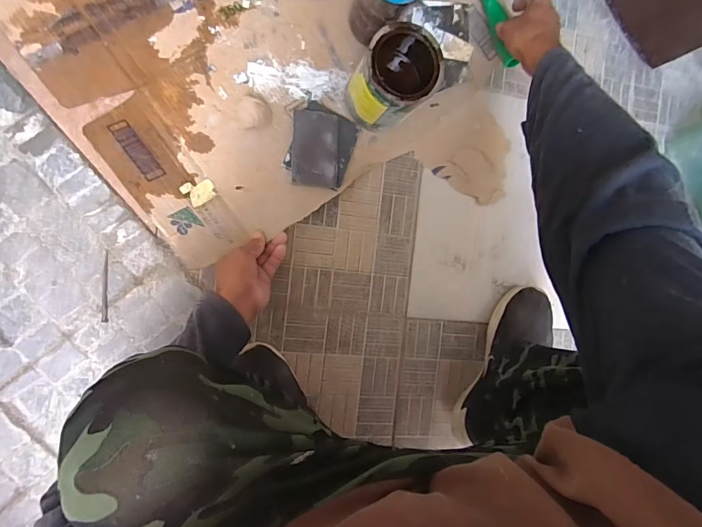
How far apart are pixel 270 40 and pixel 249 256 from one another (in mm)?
342

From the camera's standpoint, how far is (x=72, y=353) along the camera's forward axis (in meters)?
0.585

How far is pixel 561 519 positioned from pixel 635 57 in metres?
0.897

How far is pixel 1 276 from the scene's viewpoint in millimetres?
558

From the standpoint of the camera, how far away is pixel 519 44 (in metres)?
0.527

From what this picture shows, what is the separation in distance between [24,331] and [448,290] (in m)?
0.647

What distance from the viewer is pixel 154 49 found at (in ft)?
1.917

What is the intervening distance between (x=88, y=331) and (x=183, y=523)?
453 millimetres

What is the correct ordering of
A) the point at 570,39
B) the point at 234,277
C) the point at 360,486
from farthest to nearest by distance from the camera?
the point at 570,39, the point at 234,277, the point at 360,486

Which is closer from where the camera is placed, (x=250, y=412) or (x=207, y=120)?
(x=250, y=412)

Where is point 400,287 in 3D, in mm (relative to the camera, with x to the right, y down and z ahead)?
(84, 42, 702)

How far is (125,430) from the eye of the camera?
22.3 cm

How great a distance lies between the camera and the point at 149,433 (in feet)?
0.731

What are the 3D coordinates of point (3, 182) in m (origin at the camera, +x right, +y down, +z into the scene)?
(-0.477, -0.111, 0.554)

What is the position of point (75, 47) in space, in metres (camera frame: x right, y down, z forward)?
(-0.381, -0.298, 0.561)

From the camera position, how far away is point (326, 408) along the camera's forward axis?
680 millimetres

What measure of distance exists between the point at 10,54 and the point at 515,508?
765mm

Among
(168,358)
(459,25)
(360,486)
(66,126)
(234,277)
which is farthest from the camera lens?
(459,25)

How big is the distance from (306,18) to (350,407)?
62.5cm

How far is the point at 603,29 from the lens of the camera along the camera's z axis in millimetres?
787

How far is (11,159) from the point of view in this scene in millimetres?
556

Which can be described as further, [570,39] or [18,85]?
[570,39]

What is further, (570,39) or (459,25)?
(570,39)
